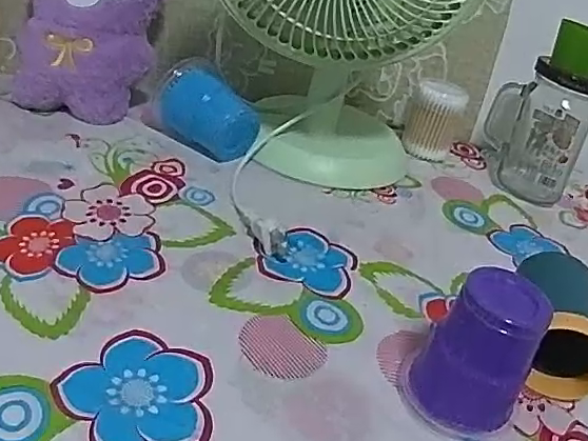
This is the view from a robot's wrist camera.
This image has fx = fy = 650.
If a depth map placed the blue cup seen at (197, 109) at the distance where the purple cup seen at (466, 376) really is, would the mapped distance for the blue cup seen at (197, 109) be too low or too high?
too low

Listing them left to right as the camera sees them, which should I name first, the blue cup seen at (197, 109) or the purple cup seen at (466, 376)?
the blue cup

If the gripper were lined up over the purple cup seen at (466, 376) but meant to reach the blue cup seen at (197, 109), which way should it shift in the image, left or right?
left

In a depth image where larger numbers mean farther from the camera, which would have the larger value, the purple cup seen at (466, 376) or the blue cup seen at (197, 109)?
the blue cup

